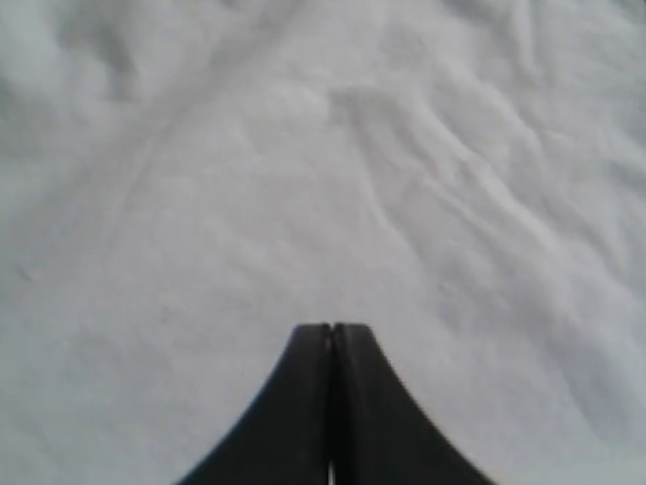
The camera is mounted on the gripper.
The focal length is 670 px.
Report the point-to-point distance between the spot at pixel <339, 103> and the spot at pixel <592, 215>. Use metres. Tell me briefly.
Looks like 0.080 meters.
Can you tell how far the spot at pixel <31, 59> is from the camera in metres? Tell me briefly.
It's about 0.202 meters away.
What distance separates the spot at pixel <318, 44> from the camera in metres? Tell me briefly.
Estimated at 0.205 meters.
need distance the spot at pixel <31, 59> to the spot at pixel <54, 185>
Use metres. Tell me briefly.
~0.042 meters
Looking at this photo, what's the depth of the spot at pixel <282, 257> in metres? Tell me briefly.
It's about 0.189 meters away.
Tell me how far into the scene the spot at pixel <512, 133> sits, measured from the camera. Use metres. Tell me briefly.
Estimated at 0.198 meters.
